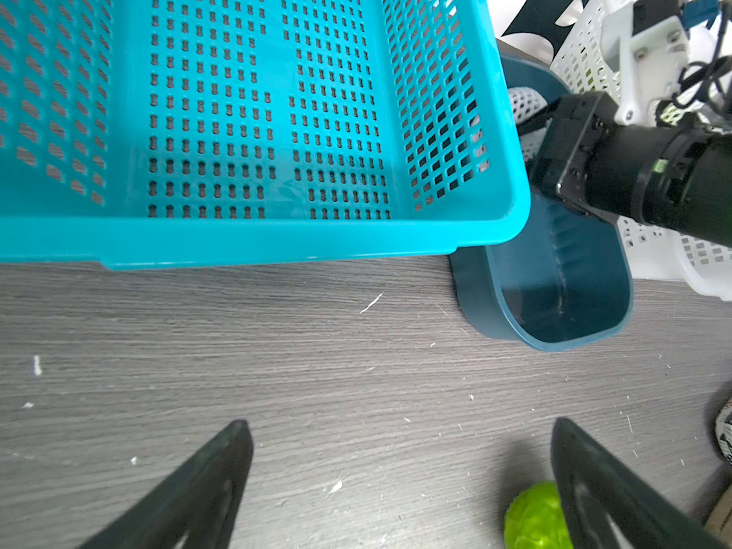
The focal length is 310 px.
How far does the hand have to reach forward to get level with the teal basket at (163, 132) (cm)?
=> 15.8 cm
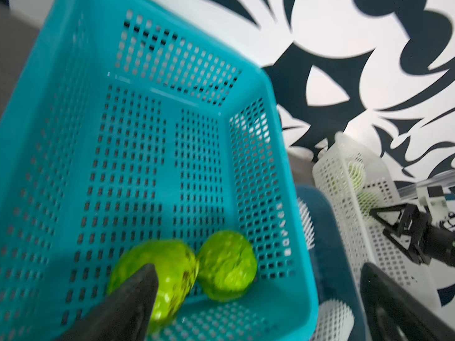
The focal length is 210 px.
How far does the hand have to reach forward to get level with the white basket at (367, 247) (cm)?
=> 18.0 cm
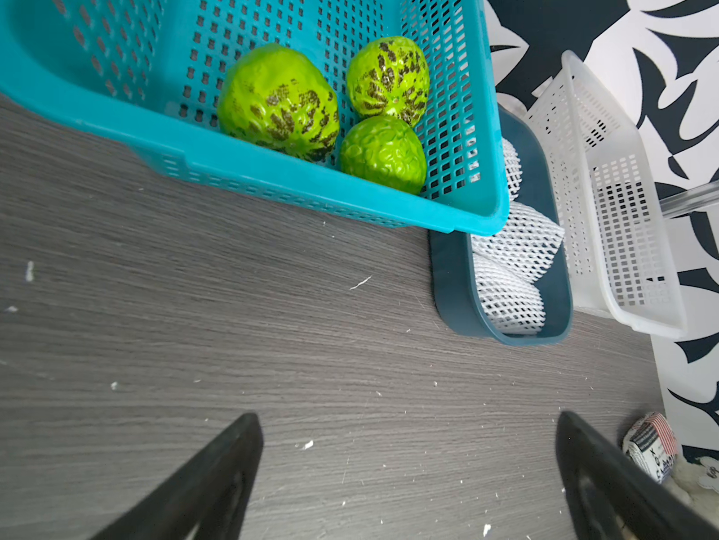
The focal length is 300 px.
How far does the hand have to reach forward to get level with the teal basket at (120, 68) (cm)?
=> 12.0 cm
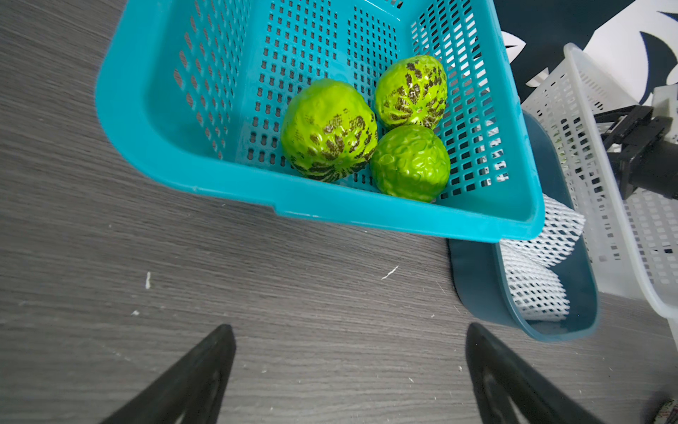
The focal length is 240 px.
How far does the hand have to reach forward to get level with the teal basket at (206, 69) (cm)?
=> 9.2 cm
